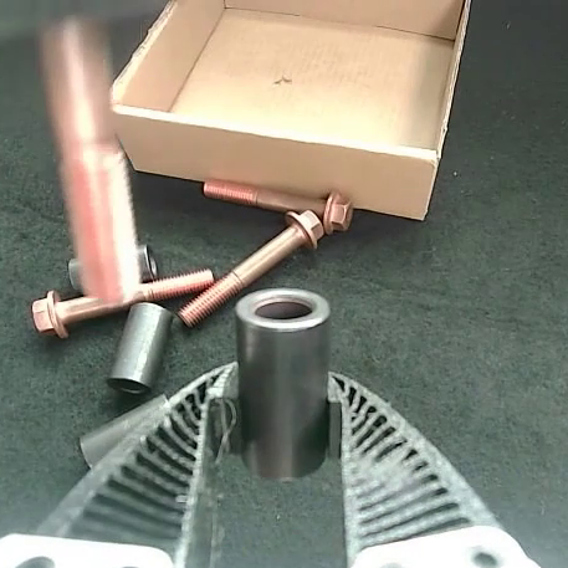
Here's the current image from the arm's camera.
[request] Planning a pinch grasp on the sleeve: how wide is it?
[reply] The breadth of the sleeve is about 0.7 inches.
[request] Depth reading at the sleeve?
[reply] The sleeve appears at a camera distance of 4.6 inches.
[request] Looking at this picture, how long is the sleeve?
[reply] The overall length of the sleeve works out to 1.6 inches.
